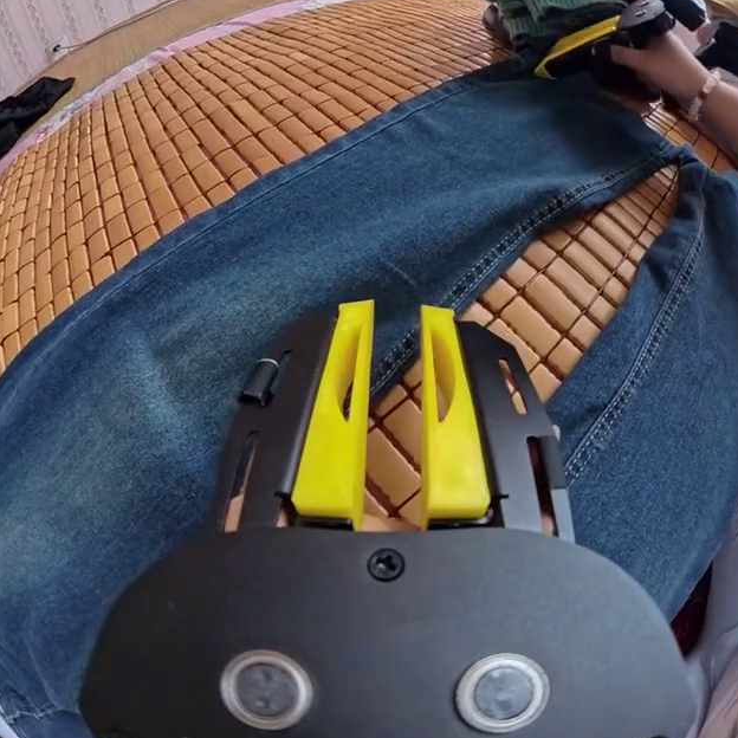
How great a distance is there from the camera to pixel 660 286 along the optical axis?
224mm

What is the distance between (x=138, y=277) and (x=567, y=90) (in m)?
0.591

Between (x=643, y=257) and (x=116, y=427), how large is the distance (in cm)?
47.9

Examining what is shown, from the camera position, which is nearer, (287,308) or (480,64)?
(287,308)

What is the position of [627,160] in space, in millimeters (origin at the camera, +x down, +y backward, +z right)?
(-237, -268, 312)

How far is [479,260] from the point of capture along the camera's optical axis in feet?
0.782

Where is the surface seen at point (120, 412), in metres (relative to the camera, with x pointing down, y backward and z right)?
(0.041, -0.216, -0.188)

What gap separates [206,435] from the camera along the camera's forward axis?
0.217 meters

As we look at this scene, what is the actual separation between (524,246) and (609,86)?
474mm

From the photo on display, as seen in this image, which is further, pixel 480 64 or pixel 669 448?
pixel 480 64

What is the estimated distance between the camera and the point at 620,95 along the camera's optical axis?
1.099 ft

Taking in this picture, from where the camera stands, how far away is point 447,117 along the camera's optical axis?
30.0cm

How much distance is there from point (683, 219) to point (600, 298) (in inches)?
6.69

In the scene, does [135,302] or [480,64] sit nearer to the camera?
[135,302]

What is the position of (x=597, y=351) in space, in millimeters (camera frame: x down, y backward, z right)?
(-7, -219, 174)

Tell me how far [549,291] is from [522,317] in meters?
0.037

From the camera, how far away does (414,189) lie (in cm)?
26.7

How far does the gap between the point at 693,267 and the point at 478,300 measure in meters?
0.236

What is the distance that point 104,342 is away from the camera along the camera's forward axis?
9.44 inches

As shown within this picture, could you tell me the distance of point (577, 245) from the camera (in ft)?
0.821

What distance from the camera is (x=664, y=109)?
1.094 feet
